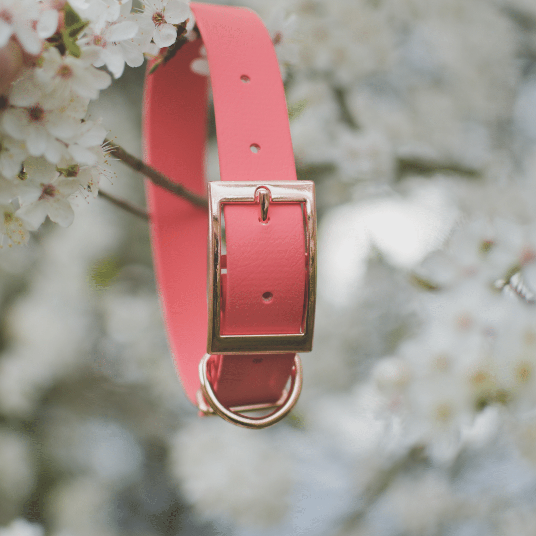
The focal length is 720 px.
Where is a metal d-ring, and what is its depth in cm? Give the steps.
Location: (244, 418)
Edges: (205, 399), (297, 400)
Size in pixels = sqrt((297 - 205)^2 + (400 - 399)^2) = 92 px
Actual size ≈ 3.1 cm
Depth = focal length * actual size / size in pixels = 720 * 3.1 / 92 = 24.3 cm
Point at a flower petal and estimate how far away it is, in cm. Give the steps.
Location: (25, 92)
Edges: (17, 105), (31, 71)
Size in pixels = sqrt((31 - 17)^2 + (105 - 71)^2) = 37 px
Actual size ≈ 1.0 cm
Depth = focal length * actual size / size in pixels = 720 * 1.0 / 37 = 19.5 cm
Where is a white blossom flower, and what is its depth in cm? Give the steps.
Location: (72, 74)
Edges: (34, 71), (111, 77)
Size in pixels = sqrt((111 - 34)^2 + (77 - 71)^2) = 77 px
Actual size ≈ 2.1 cm
Depth = focal length * actual size / size in pixels = 720 * 2.1 / 77 = 19.6 cm
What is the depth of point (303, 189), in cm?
22.9
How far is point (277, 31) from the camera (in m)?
0.295
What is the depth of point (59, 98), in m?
0.201
